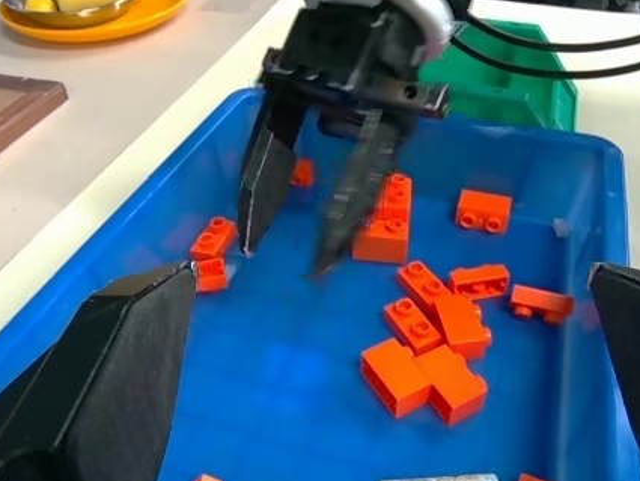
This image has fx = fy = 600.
[request] Compute the norm of the vector from point column 276, row 94 to point column 57, row 418. Give it in centimeters.
[reply] about 19.8 cm
[request] Distance from point column 204, row 353 to point column 467, row 219 in centimeters?
[reply] about 17.3 cm
[request] What's the distance from my viewpoint to point column 276, row 94 in centimeters?
[reply] about 24.3 cm
[request] Depth of point column 36, row 235 from the viewer in centimeters?
[reply] about 37.3 cm
[request] How far back from the lens is point column 57, row 418 in centimeters?
[reply] about 6.1 cm
[request] What's the depth of point column 432, row 175 in this frame in centimeters?
[reply] about 37.0 cm
